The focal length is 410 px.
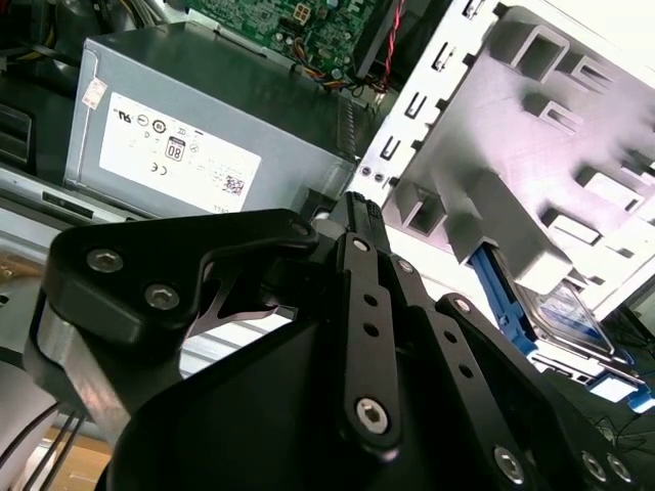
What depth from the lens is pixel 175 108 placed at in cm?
19.7

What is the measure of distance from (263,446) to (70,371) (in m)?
0.043

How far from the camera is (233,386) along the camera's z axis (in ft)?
0.220

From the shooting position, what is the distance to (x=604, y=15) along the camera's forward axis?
30.4cm

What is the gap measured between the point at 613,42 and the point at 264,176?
0.300 meters

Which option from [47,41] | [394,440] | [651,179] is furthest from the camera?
[651,179]

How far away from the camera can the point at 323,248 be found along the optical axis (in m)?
0.122

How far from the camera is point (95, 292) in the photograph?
6.9 cm

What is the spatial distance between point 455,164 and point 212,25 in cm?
23.3

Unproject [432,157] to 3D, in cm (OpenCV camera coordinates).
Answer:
(9.5, -7.8, 36.3)

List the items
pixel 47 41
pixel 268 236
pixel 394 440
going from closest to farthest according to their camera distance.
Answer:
1. pixel 394 440
2. pixel 268 236
3. pixel 47 41

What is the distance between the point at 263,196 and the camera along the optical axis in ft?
0.720

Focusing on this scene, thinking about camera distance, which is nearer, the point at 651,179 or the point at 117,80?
the point at 117,80

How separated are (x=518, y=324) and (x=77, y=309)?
0.282 meters

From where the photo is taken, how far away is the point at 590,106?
33.3cm

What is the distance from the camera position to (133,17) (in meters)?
0.297

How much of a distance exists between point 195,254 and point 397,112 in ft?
0.411

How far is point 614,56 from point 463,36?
239 mm

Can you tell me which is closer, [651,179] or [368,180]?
[368,180]

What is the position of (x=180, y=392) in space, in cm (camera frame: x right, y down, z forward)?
(-2.3, 2.3, 6.3)

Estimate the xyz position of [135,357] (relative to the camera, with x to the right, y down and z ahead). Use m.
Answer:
(-0.034, 0.020, 0.072)

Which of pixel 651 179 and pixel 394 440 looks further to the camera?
pixel 651 179

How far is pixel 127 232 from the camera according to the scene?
0.084 metres
